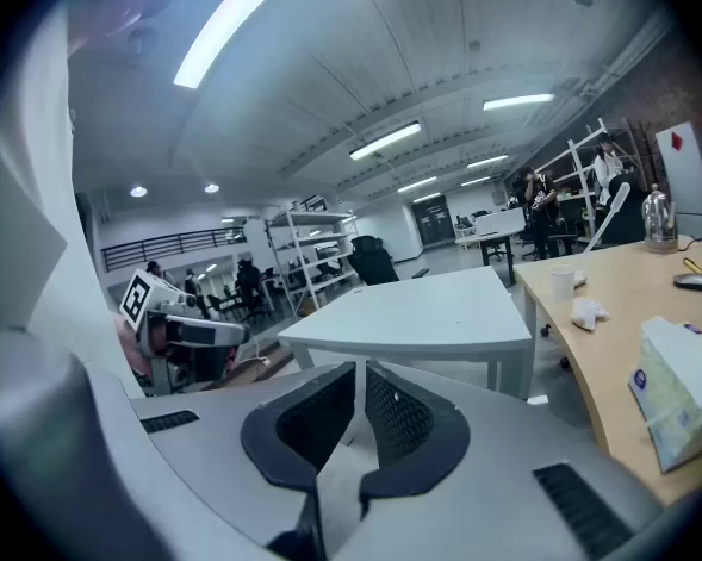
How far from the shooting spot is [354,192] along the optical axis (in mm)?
5146

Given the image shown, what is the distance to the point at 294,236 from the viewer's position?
2.556 m

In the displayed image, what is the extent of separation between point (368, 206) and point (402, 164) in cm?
198.5

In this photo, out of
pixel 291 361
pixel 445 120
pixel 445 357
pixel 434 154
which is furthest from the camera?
pixel 434 154

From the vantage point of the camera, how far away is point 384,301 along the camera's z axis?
695 millimetres

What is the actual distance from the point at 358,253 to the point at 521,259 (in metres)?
3.370

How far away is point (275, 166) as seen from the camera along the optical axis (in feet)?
9.349

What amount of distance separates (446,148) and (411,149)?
2.553 feet

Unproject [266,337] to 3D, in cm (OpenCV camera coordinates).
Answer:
(-121.6, 82.2, 241.1)

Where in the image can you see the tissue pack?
[681,384]

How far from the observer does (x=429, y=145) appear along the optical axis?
3.247 metres

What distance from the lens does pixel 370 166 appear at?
3845 mm

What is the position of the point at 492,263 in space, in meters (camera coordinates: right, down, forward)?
(2.922, -0.334, 3.106)

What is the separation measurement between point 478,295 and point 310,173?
4044 mm

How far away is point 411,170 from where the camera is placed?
4.518 meters

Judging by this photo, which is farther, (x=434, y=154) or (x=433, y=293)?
(x=434, y=154)

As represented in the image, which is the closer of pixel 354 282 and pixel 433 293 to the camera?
pixel 433 293

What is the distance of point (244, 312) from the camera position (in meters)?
3.519
